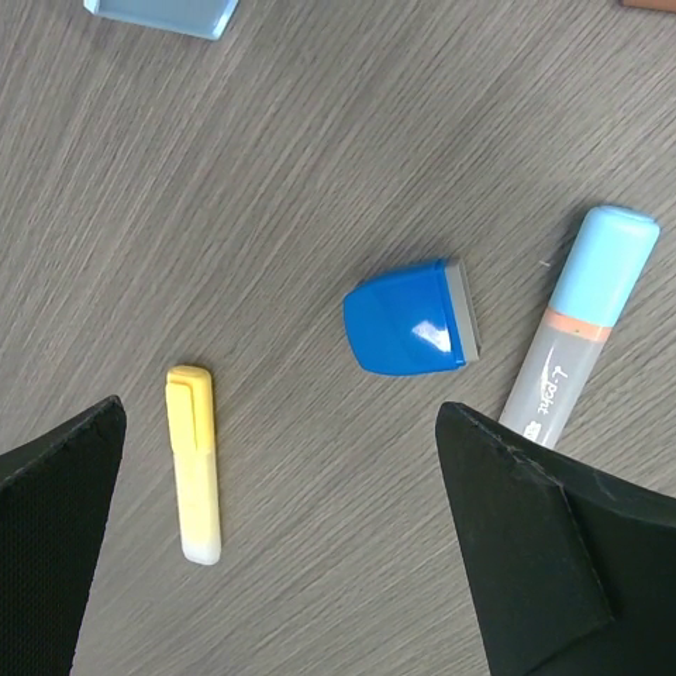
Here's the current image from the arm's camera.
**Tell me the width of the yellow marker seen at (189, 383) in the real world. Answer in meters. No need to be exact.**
Approximately 0.02 meters.

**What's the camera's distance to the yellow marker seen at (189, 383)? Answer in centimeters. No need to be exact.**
The camera is 28 centimeters from the yellow marker seen at (189, 383).

